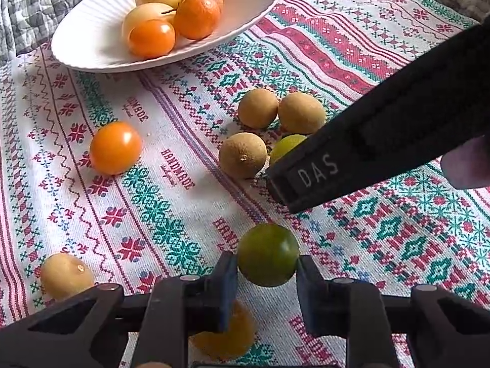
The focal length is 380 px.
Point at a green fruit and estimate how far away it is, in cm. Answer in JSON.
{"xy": [268, 255], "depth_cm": 13.9}
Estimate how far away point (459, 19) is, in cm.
29.8
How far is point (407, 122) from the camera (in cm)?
7.2
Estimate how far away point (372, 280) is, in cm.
16.9
